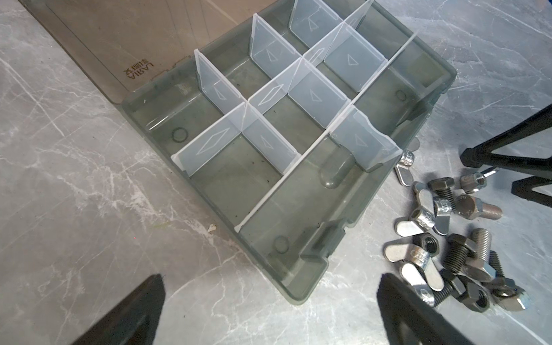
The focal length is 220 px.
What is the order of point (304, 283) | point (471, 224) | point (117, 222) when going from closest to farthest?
point (304, 283) → point (117, 222) → point (471, 224)

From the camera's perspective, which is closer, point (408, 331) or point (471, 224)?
point (408, 331)

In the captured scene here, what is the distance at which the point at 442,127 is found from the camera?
297mm

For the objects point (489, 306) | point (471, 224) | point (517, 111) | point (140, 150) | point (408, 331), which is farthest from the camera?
point (517, 111)

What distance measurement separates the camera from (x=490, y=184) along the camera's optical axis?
0.937 ft

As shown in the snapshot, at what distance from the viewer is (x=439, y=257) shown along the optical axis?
0.799ft

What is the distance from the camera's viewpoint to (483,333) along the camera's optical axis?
23.0 centimetres

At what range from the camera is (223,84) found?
0.189 metres

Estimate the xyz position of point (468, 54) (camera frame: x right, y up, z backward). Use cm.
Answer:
(30.6, 17.7, -35.3)

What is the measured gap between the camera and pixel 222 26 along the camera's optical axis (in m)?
0.270

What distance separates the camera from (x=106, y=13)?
243mm

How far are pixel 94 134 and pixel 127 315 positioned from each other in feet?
0.655

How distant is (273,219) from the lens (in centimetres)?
21.7

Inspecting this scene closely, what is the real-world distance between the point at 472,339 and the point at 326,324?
0.147 m

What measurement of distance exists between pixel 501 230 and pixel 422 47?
221 mm

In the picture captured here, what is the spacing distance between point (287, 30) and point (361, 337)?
325 mm

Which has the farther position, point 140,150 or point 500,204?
point 500,204

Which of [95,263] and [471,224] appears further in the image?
[471,224]

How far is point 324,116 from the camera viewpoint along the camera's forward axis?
0.788 ft

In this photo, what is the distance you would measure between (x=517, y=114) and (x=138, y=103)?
1.626ft

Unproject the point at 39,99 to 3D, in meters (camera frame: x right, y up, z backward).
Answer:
(-0.225, 0.066, -0.205)

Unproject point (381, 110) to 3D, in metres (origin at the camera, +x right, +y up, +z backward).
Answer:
(0.134, 0.074, -0.283)

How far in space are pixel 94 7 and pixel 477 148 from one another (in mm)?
445
